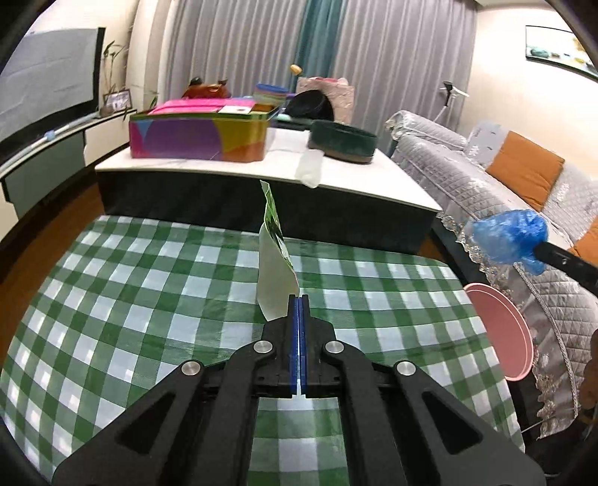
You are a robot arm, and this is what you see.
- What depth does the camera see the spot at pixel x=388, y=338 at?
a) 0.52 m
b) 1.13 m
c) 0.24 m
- c)
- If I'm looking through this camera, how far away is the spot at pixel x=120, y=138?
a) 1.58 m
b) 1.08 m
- b)
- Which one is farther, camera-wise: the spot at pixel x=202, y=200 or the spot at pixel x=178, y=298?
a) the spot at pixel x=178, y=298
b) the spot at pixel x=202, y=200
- b)
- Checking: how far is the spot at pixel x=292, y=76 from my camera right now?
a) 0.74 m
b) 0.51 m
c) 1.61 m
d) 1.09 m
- c)
